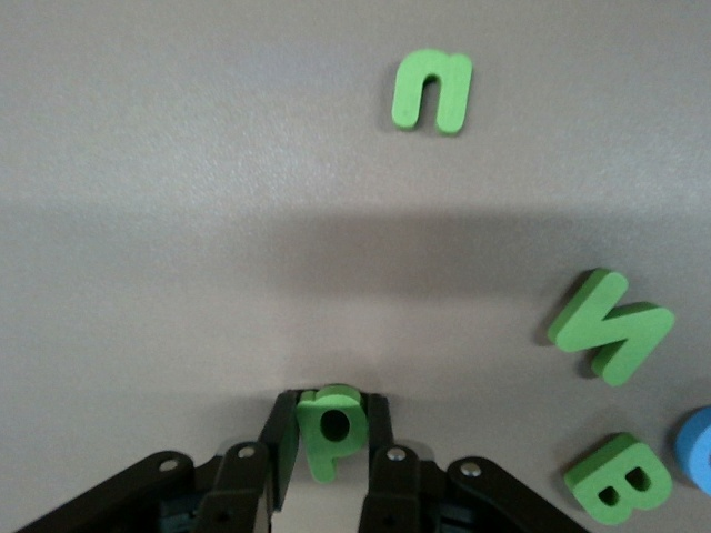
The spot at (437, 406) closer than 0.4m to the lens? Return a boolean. True
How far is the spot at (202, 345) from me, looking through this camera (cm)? 15.5cm
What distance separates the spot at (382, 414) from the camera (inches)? 5.7in
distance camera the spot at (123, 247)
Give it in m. 0.151m
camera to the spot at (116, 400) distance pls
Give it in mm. 159mm
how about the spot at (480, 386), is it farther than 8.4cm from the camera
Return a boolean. True
